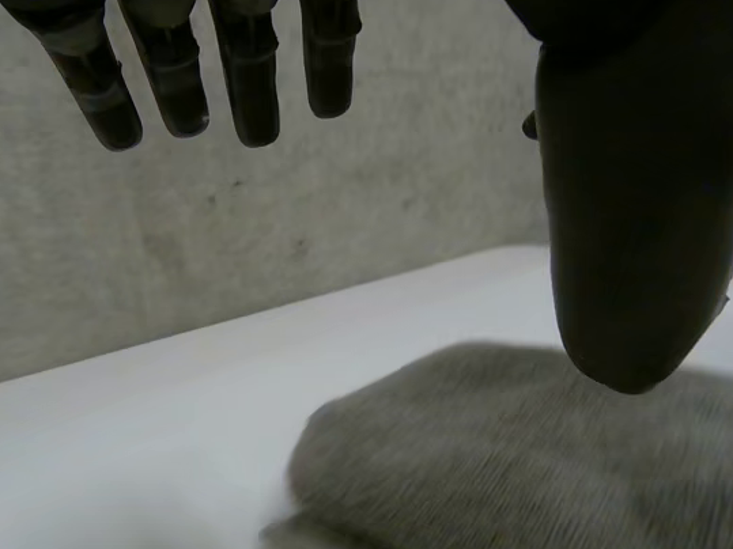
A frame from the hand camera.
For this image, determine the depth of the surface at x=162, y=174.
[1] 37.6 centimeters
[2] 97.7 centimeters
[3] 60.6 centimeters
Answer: 3
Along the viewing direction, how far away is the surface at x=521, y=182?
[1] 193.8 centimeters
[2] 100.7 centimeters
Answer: 2
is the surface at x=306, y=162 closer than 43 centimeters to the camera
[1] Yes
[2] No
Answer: 2
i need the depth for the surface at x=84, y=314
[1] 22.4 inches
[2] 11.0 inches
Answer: 1
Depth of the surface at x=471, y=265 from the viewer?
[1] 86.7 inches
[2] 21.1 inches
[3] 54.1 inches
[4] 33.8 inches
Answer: 4
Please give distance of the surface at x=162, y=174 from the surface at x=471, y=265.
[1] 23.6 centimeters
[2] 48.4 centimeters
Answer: 2
